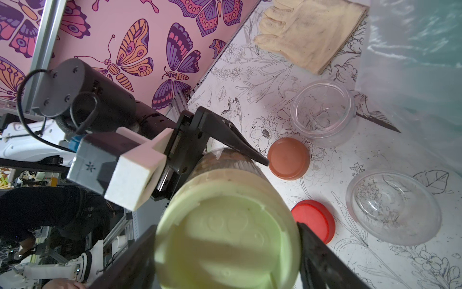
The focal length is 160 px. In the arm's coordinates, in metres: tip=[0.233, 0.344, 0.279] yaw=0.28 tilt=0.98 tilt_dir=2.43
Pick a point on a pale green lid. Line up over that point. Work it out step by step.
Pale green lid: pixel (224, 238)
Spot straight below the gripper: (228, 234)
Error right in the image ≈ 0.008 m (measured in the arm's xy plane; from this camera angle, the point appears left of the landing spot)
Error up in the image ≈ 0.001 m
Image right, in the arm's axes = (cos(yaw), sin(yaw)) = (cos(0.28), sin(0.28)) = (0.961, 0.276)
Image up, in the arm's axes = (-sin(yaw), cos(yaw)) = (-0.276, 0.961)
Move = error right × image right + error up × image up = 0.008 × (0.961, 0.276) + 0.001 × (-0.276, 0.961) = (0.007, 0.003) m
Goal = tip + move = (0.233, 0.344) + (0.007, 0.003) = (0.240, 0.347) m
Distance to move = √(0.007² + 0.003²) = 0.008 m
Lined up to begin with (within 0.02 m)? 0.008 < 0.02, so yes
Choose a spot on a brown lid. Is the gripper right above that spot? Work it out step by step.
Brown lid: pixel (288, 158)
Spot straight below the gripper: (228, 234)
Error right in the image ≈ -0.042 m (measured in the arm's xy plane; from this camera angle, the point appears right of the landing spot)
Error up in the image ≈ 0.090 m
Image right, in the arm's axes = (cos(yaw), sin(yaw)) = (cos(0.28), sin(0.28)) = (0.961, 0.276)
Image up, in the arm's axes = (-sin(yaw), cos(yaw)) = (-0.276, 0.961)
Move = error right × image right + error up × image up = -0.042 × (0.961, 0.276) + 0.090 × (-0.276, 0.961) = (-0.065, 0.075) m
Goal = tip + move = (0.233, 0.344) + (-0.065, 0.075) = (0.168, 0.419) m
Distance to move = √((-0.065)² + 0.075²) = 0.099 m
Lined up (within 0.02 m)? 0.099 ≥ 0.02, so no
